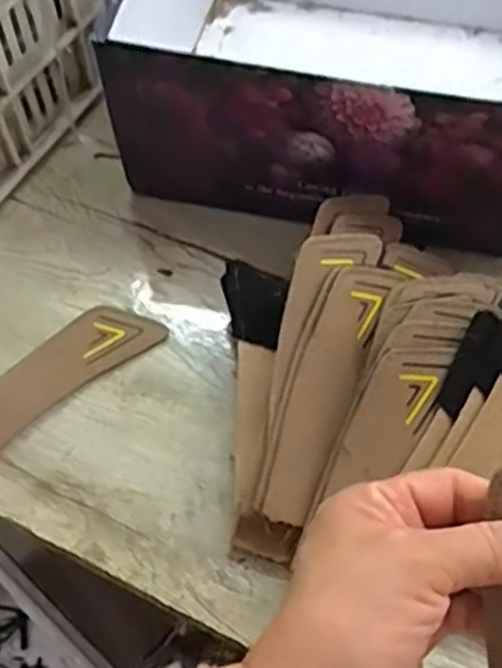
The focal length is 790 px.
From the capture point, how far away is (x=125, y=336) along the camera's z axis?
497 mm

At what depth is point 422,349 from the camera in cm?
40.4

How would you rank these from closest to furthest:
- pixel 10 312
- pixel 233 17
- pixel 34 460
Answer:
pixel 34 460, pixel 10 312, pixel 233 17

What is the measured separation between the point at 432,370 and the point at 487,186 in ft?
0.48

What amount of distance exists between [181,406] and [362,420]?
12.1cm

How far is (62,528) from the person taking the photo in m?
0.43

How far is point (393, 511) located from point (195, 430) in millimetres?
206

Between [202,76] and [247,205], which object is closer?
[202,76]

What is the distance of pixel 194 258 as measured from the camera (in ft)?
1.77

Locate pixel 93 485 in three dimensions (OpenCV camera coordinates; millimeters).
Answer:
(-88, 85, 444)

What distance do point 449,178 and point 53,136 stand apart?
11.59 inches

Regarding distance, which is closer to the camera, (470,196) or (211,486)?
(211,486)

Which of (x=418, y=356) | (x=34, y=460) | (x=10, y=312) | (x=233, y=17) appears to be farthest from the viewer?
(x=233, y=17)

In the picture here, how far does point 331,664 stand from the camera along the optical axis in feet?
0.74

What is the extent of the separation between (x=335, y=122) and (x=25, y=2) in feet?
0.73

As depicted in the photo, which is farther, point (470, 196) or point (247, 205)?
point (247, 205)

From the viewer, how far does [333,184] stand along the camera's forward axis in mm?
509

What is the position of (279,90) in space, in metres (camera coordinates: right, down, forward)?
(0.017, -0.139, 0.466)

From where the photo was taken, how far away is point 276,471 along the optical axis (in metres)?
0.40

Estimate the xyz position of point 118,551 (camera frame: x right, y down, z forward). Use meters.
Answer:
(-0.070, 0.115, 0.417)

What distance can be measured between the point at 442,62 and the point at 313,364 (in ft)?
1.19

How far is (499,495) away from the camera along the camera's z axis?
10.64 inches

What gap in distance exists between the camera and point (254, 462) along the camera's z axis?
0.41 meters
